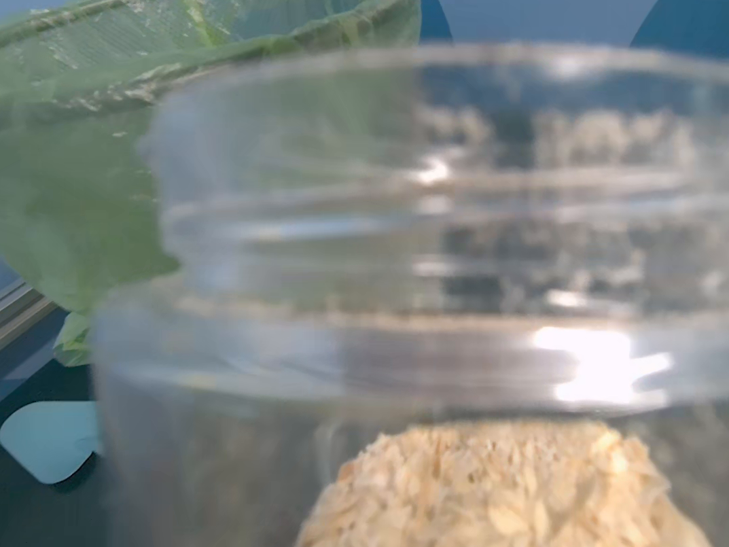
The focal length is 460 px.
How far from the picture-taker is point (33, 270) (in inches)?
10.10

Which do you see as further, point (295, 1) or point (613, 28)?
point (613, 28)

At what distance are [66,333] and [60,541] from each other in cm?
18.4

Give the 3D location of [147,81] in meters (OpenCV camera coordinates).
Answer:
(-0.068, -0.059, 0.171)

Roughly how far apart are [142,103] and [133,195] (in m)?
0.043

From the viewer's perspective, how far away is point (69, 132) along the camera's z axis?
18.7 cm

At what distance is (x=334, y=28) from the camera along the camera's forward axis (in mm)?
182

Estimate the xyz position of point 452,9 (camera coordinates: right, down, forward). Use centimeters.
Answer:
(12.2, -33.5, 60.5)

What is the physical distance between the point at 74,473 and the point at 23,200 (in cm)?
27.8

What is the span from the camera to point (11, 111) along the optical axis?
184mm

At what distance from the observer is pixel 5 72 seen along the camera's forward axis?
304 mm

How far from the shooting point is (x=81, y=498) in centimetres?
40.1

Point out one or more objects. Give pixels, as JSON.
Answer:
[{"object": "jar", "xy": [494, 255]}]

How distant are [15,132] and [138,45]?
209mm

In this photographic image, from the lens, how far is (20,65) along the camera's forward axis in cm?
31.3

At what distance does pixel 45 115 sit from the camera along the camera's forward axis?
7.22 inches
